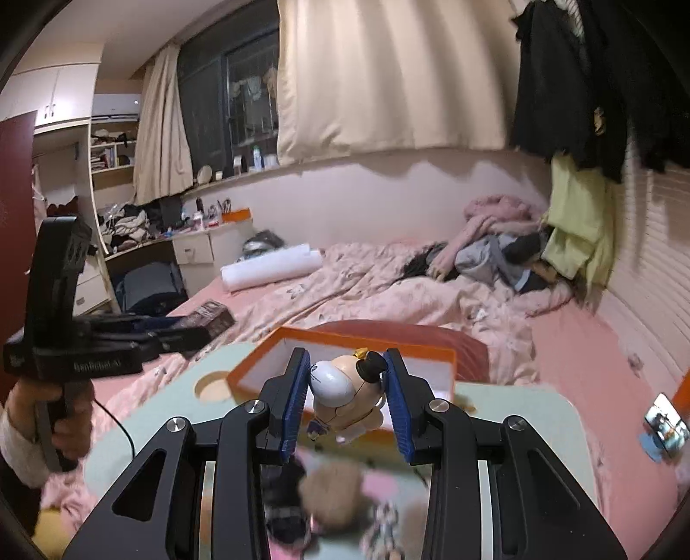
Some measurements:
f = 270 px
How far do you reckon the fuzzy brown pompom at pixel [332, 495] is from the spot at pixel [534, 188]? Around 150.1 centimetres.
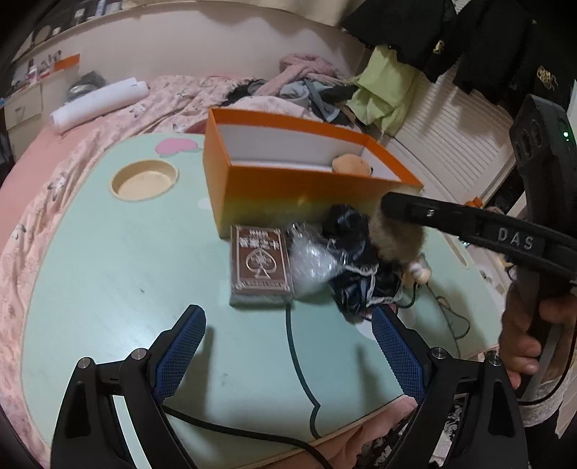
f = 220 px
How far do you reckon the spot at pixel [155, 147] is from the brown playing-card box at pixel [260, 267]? Around 22.0 centimetres.
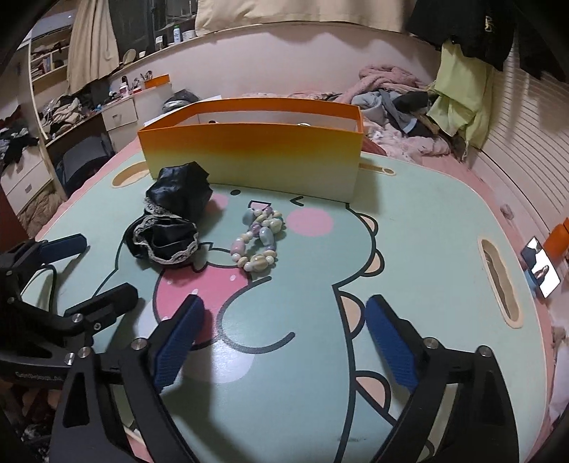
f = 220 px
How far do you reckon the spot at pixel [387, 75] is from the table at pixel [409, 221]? Around 112.7 centimetres.
